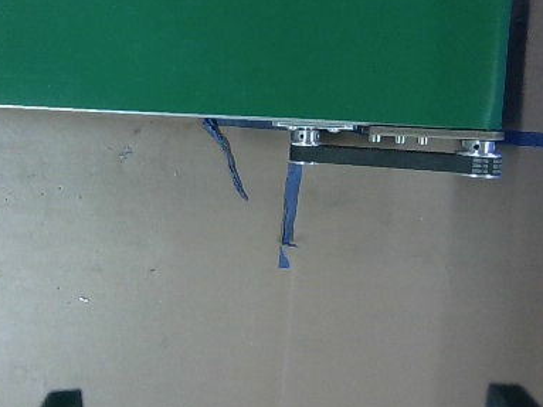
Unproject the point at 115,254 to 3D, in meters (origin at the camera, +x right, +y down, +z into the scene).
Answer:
(-0.110, 0.036, 0.461)

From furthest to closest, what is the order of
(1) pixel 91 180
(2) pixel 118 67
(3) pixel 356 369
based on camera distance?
(3) pixel 356 369
(1) pixel 91 180
(2) pixel 118 67

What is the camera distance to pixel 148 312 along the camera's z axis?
0.47 metres

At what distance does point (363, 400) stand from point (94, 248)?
221 millimetres

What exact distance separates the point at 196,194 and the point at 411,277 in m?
0.16

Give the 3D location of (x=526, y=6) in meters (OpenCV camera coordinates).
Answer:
(0.173, -0.134, 0.450)

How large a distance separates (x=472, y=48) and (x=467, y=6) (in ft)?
0.08

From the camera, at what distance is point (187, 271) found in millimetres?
466

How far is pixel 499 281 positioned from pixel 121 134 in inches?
11.21

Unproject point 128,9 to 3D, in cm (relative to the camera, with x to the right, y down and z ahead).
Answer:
(-8.2, -11.1, 36.8)

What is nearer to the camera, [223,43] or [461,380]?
[223,43]

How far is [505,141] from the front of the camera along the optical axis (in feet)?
1.52

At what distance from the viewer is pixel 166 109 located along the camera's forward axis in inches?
14.76

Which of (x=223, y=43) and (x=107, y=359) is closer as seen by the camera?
(x=223, y=43)

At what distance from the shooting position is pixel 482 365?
0.49 metres

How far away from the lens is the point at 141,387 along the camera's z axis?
1.563ft

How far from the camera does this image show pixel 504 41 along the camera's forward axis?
15.17 inches

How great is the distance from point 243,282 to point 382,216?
10.8 cm

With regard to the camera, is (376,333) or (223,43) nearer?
(223,43)

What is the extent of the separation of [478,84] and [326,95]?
0.288ft

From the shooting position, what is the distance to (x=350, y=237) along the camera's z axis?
468 millimetres

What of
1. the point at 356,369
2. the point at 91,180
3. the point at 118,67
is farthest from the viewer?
the point at 356,369

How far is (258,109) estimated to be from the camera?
1.242 ft
